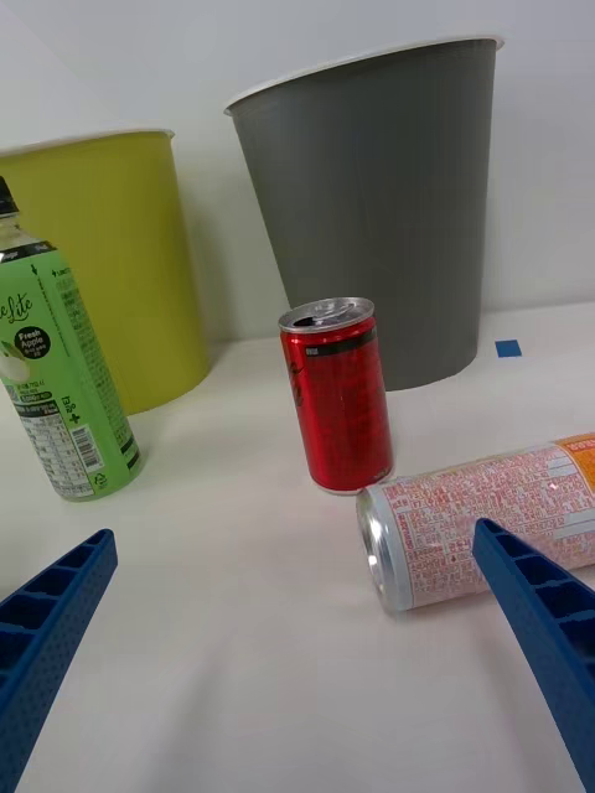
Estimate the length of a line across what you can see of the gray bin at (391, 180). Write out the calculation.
Real size ~ 23.1 cm
Opposite edges: (360, 60), (439, 378)
Apparent size = sqrt((439 - 360)**2 + (378 - 60)**2) = 328 px
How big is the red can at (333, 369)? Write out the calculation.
Real size ~ 11.2 cm
Opposite edges: (324, 300), (350, 492)
Apparent size = sqrt((350 - 324)**2 + (492 - 300)**2) = 194 px
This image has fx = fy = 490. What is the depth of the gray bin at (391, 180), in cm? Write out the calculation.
Depth = focal length * real size / apparent size = 490 * 23.1 / 328 = 34.5 cm
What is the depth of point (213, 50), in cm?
45.1
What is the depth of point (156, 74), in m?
0.468
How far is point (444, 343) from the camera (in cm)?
38.7
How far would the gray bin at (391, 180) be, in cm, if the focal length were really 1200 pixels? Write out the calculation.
Depth = focal length * real size / apparent size = 1200 * 23.1 / 328 = 84.5 cm
